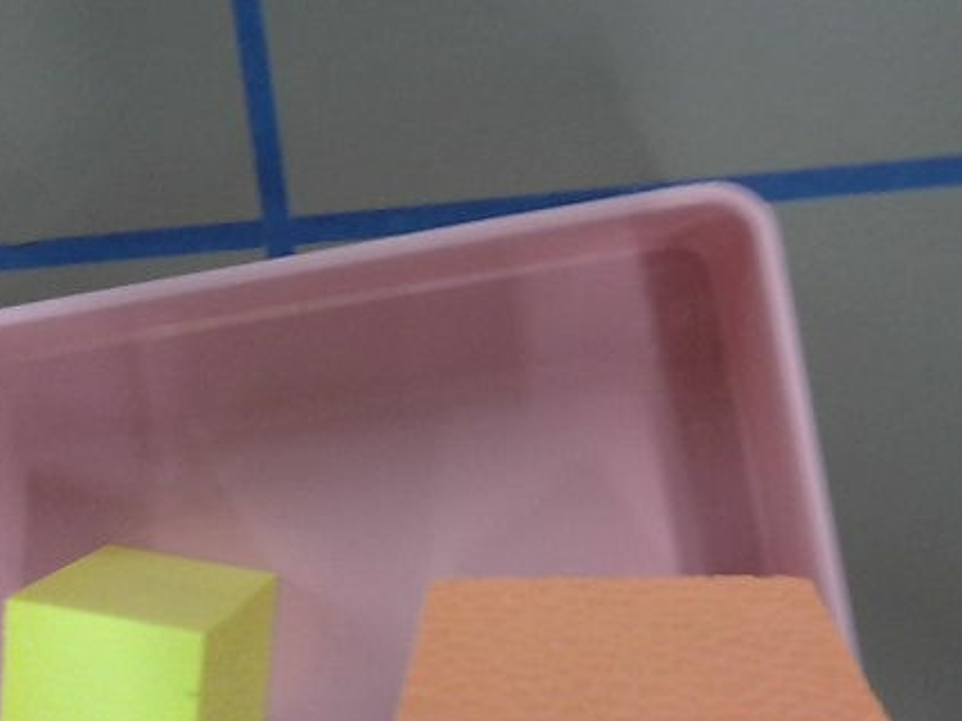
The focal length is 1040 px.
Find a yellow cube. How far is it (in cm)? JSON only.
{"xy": [134, 652], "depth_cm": 29.4}
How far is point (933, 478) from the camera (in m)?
0.35
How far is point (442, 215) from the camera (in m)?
0.35
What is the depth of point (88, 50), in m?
0.36
